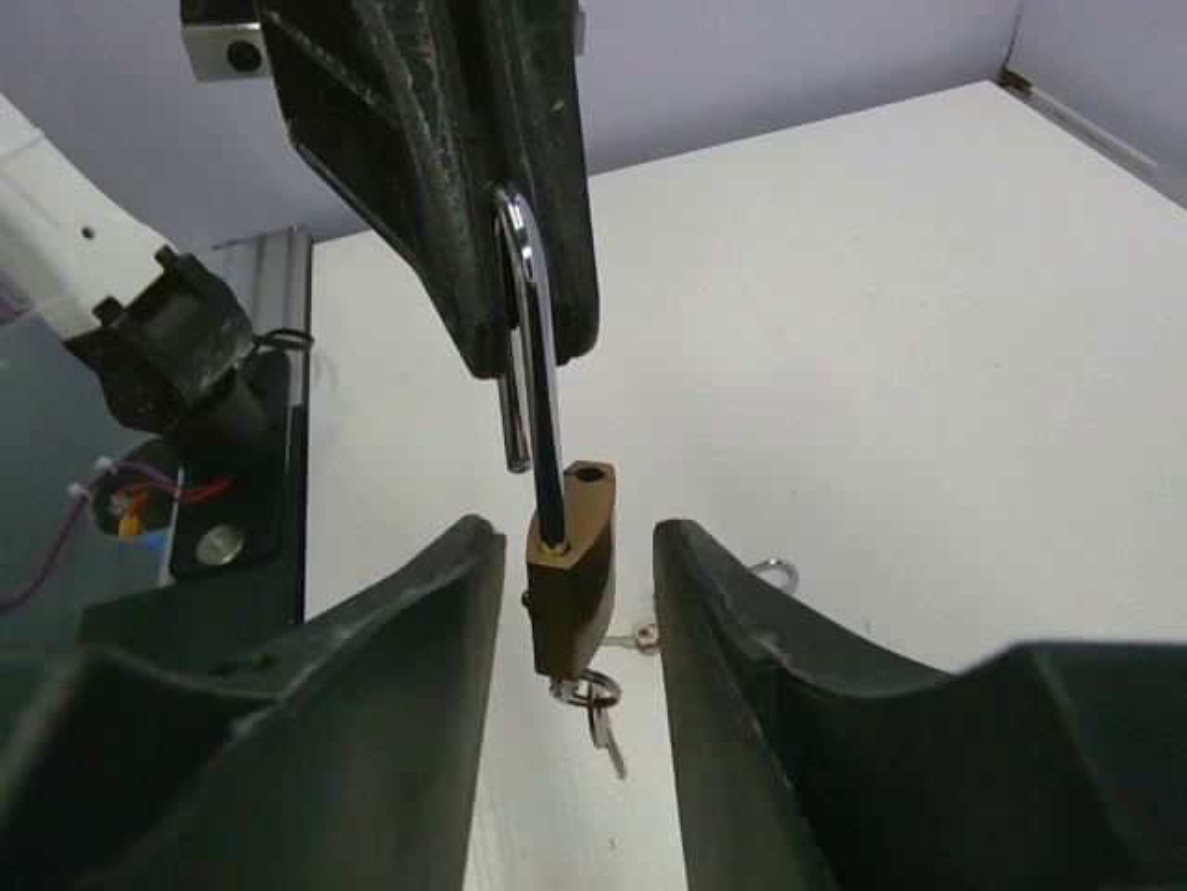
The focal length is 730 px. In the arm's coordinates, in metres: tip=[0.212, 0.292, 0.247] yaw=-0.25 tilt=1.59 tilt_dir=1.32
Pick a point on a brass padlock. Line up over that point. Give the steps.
Brass padlock: at (570, 576)
Spot straight below the gripper: (576, 530)
Gap right in the picture ≈ 0.002 m
Gap up in the picture ≈ -0.025 m
Picture right, in the arm's axes = (cos(yaw), sin(yaw)) = (cos(-0.25), sin(-0.25)) = (0.969, -0.247)
Picture up, in the arm's axes = (-sin(yaw), cos(yaw)) = (0.247, 0.969)
Move = gap right · picture right + gap up · picture up = 0.002 · (0.969, -0.247) + (-0.025) · (0.247, 0.969) = (-0.004, -0.025) m
New position = tip + move = (0.212, 0.292) + (-0.004, -0.025) = (0.208, 0.267) m
Distance to move = √((-0.004)² + (-0.025)²) = 0.025 m
Lined up before moving (within 0.02 m)? 0.025 ≥ 0.02, so no
